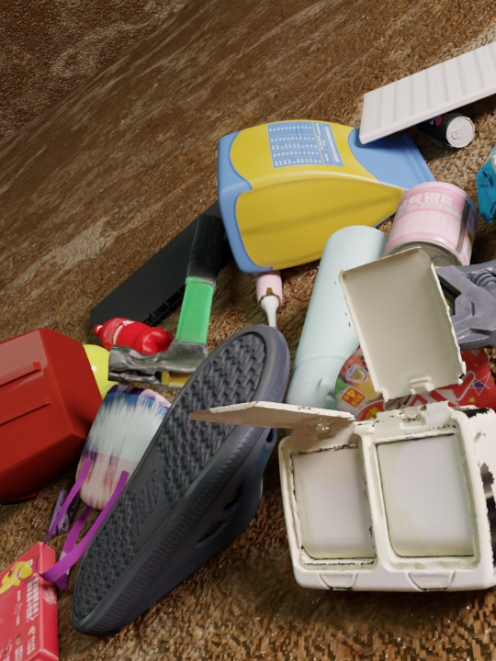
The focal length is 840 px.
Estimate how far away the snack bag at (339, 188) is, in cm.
85.1
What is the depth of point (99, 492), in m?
0.676
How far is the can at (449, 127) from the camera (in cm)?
84.6
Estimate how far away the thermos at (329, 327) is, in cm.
64.7
